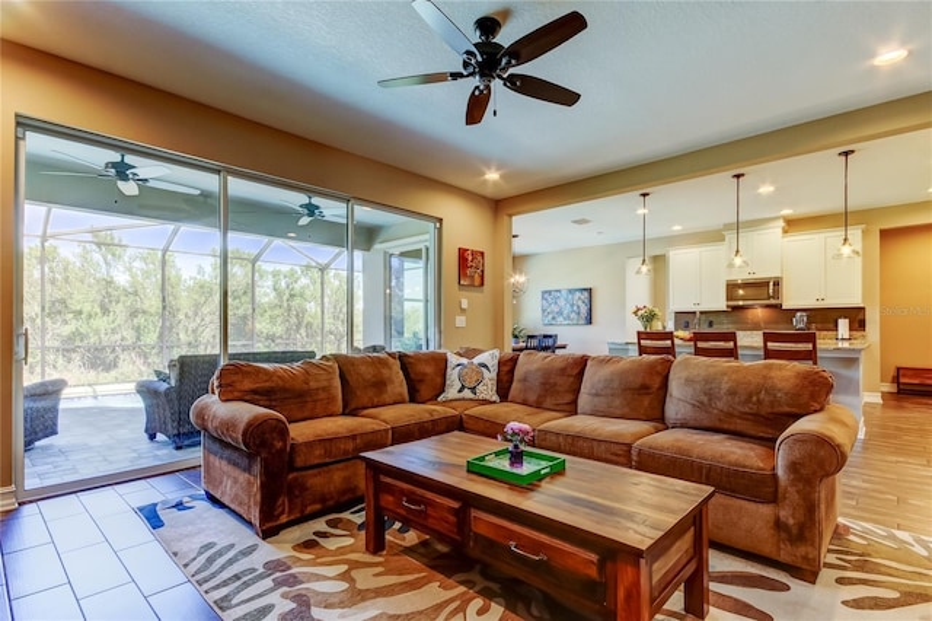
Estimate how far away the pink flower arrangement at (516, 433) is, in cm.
201.8
